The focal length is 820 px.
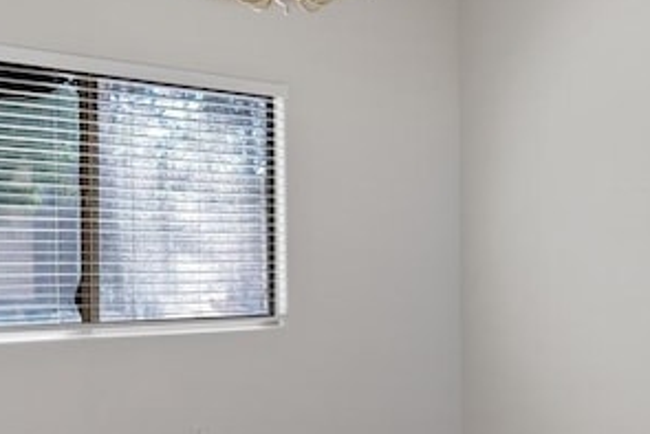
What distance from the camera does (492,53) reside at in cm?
448

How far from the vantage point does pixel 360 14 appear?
4374mm

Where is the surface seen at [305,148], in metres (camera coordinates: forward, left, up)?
(4.16, 0.09, 0.34)

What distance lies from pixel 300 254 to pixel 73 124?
3.98ft

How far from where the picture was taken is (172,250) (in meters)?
3.84

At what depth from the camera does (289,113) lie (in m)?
4.12

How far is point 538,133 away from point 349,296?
1276 millimetres

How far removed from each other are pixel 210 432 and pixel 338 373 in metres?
0.74

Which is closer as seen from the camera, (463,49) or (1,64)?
(1,64)

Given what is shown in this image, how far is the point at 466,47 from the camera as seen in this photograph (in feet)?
15.3

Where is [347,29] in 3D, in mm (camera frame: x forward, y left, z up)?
(4329, -121, 960)

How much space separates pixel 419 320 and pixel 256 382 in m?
1.02

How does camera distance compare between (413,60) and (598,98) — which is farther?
(413,60)

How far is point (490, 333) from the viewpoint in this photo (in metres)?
4.42

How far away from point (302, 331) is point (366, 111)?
1.21m

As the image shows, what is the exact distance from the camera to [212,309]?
393 cm

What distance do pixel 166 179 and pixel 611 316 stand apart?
2.14 metres

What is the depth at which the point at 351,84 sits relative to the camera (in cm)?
433

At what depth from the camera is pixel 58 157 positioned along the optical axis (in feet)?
11.8

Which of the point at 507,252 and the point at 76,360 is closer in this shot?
the point at 76,360

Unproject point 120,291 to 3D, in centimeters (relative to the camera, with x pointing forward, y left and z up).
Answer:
(370, 90, -34)
